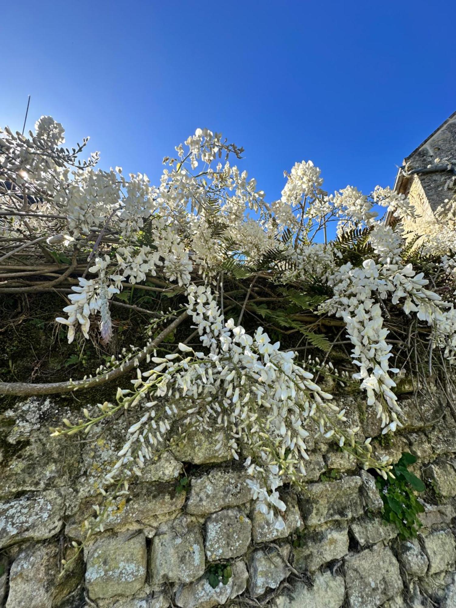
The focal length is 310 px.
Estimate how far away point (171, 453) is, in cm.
75.4
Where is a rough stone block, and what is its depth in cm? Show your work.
Location: (133, 510)
Edges: (66, 526), (184, 496)
Size in the image = √((184 - 66)² + (526 - 496)²) = 122 px
Physical size ≈ 28.2 cm
Depth = focal length · physical size / size in the image = 310 · 28.2 / 122 = 71.7 cm
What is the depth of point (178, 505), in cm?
73.1
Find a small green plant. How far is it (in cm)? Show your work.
Location: (402, 497)
Edges: (402, 453), (405, 539)
Size in the image = √((405 - 402)² + (539 - 453)²) = 86 px
Physical size ≈ 25.3 cm
Depth = focal length · physical size / size in the image = 310 · 25.3 / 86 = 91.2 cm
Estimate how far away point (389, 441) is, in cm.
94.7
